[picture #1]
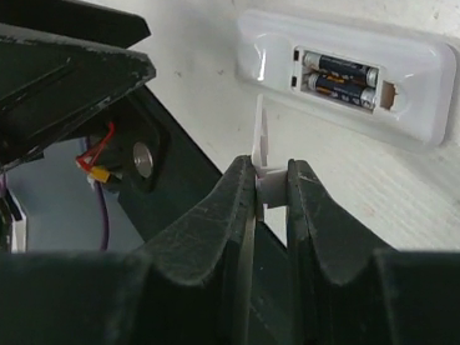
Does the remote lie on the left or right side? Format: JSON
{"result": "right"}
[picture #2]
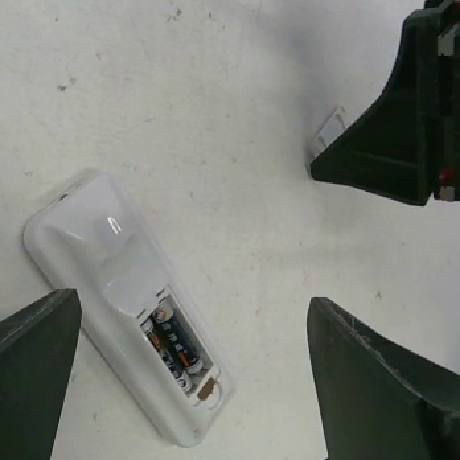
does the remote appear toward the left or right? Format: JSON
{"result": "left"}
